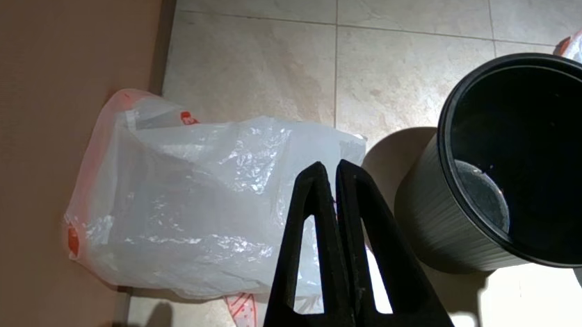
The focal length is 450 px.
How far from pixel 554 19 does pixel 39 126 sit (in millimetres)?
1017

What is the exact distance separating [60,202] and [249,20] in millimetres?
589

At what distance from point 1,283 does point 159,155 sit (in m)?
0.23

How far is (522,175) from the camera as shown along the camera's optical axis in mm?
734

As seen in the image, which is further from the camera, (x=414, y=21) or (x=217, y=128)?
(x=414, y=21)

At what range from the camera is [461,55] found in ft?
3.03

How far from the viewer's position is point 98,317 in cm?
55.9

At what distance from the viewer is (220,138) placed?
0.57 m

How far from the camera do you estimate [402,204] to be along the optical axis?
2.315ft

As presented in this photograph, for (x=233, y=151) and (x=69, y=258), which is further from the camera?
(x=233, y=151)

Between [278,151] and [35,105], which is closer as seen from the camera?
[35,105]

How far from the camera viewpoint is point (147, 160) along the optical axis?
514 mm

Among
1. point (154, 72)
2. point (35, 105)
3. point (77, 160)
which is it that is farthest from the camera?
point (154, 72)

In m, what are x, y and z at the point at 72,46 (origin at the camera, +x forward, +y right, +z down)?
(0.444, -0.211, -0.111)

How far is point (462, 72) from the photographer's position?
0.90 metres

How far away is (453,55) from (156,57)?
56.5 centimetres

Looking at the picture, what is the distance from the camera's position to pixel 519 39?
0.96 meters

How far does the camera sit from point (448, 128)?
1.648 feet

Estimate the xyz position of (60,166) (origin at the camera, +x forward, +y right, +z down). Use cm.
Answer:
(42.4, -21.6, 0.4)

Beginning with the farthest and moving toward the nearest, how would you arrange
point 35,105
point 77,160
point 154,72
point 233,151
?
point 154,72, point 233,151, point 77,160, point 35,105

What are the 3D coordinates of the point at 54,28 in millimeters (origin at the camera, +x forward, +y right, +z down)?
(406, -208, -118)

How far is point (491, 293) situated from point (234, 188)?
1.545 ft

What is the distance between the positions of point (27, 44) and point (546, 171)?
0.67 metres
